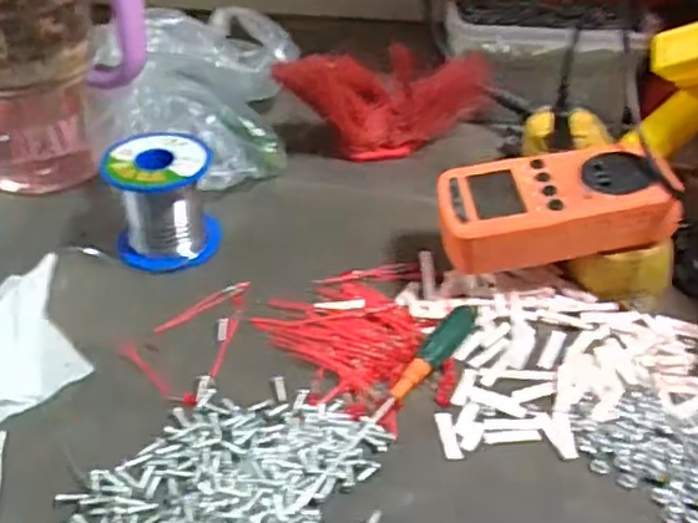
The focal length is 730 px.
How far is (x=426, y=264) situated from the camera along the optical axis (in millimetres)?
461

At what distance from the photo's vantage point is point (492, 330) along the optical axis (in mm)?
414

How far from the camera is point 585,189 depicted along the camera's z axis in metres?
0.41

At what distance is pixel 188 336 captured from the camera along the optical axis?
16.13 inches

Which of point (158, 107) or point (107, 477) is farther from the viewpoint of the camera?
point (158, 107)

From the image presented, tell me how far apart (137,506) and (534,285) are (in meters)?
0.26

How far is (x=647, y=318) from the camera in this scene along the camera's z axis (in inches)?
16.34

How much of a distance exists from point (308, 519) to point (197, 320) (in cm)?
14.7

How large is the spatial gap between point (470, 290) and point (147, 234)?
20.4 centimetres

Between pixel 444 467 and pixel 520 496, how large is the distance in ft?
0.12

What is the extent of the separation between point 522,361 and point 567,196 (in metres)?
0.10

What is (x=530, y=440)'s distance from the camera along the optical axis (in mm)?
358

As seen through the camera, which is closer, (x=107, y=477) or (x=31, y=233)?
(x=107, y=477)

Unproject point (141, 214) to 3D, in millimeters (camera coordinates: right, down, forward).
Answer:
(-129, -29, 454)

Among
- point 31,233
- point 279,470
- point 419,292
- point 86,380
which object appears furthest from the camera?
point 31,233

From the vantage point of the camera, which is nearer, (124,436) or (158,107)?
(124,436)

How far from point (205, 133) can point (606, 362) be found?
1.027 ft

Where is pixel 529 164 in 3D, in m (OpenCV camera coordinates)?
(0.108, -0.058, 0.437)

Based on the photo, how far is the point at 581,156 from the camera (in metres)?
0.43

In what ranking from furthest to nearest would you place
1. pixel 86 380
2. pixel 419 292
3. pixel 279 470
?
1. pixel 419 292
2. pixel 86 380
3. pixel 279 470

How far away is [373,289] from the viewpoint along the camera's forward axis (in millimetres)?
437

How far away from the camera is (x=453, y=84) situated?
58.4 cm

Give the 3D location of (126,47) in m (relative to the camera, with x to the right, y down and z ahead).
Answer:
(-0.141, -0.136, 0.463)
